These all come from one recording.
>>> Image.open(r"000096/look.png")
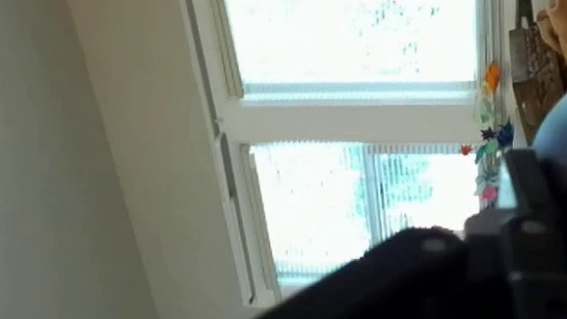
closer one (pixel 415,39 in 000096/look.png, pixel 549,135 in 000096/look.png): Pixel 549,135 in 000096/look.png.
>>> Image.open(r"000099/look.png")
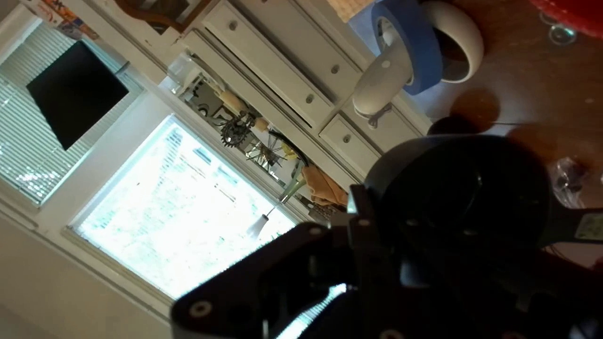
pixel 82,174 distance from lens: 1.75 metres.
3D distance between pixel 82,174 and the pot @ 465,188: 1.98 metres.
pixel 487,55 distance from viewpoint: 0.35 metres.
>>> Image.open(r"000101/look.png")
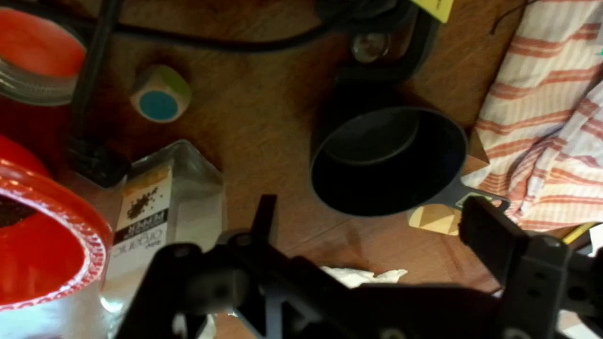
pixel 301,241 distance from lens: 0.30 metres.
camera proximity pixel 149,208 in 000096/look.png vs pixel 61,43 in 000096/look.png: Pixel 61,43 in 000096/look.png.
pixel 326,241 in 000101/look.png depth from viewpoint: 0.30 metres.
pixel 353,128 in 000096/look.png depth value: 2.23 metres.
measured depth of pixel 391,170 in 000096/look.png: 2.37 metres.
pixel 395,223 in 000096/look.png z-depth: 2.48 metres.
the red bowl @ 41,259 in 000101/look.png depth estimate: 0.21 metres.
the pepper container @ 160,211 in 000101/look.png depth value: 0.16 metres.
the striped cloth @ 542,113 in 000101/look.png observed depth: 0.22 metres.
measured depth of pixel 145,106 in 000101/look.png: 0.16 metres.
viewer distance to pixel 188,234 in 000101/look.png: 0.16 metres.
